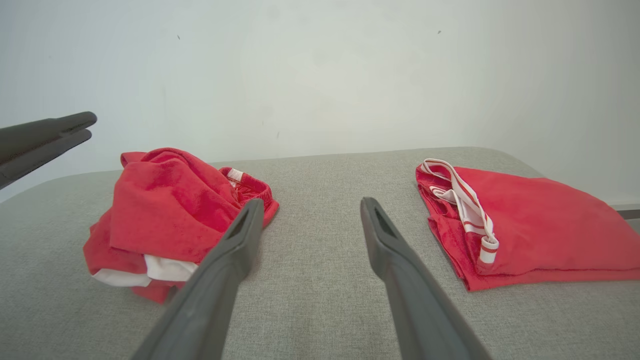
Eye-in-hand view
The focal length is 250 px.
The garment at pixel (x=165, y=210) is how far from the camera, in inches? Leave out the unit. 7.5
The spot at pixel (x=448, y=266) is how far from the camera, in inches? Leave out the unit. 9.1
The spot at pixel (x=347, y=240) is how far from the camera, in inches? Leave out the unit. 10.4
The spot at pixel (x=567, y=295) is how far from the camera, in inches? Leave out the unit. 7.8
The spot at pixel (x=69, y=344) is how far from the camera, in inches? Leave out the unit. 7.9
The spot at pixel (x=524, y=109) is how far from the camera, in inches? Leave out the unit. 22.3
